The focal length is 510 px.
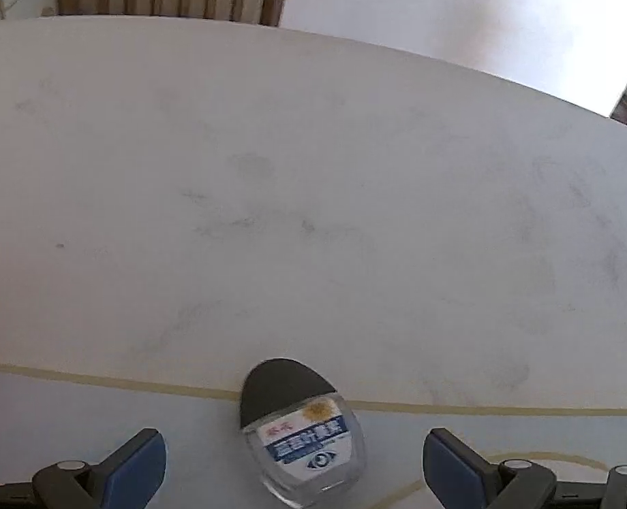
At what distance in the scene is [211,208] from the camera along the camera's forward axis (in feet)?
0.784

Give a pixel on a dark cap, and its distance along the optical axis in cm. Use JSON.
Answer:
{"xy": [283, 392], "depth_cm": 16.9}

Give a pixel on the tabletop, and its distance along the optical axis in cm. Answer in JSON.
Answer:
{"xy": [301, 189], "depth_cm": 25.8}

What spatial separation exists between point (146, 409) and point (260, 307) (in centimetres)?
6.3

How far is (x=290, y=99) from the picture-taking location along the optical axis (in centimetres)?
31.0

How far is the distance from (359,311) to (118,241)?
0.363ft

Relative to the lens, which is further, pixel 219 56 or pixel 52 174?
pixel 219 56

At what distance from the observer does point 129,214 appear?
0.750 feet

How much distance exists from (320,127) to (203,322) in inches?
5.86

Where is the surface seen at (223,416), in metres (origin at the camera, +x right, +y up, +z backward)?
(-0.032, -0.058, -0.174)

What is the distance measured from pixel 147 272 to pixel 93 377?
53mm

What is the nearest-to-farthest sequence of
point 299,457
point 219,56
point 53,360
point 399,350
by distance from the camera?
point 299,457 < point 53,360 < point 399,350 < point 219,56

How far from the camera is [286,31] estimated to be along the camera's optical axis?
1.226 feet

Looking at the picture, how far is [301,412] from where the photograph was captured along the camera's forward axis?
16.4 cm

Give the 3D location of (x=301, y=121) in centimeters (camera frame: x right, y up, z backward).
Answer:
(-0.7, 7.9, -29.6)

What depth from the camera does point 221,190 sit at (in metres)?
0.248

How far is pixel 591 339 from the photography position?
231 mm

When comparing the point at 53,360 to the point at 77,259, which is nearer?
the point at 53,360

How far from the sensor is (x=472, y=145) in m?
0.316
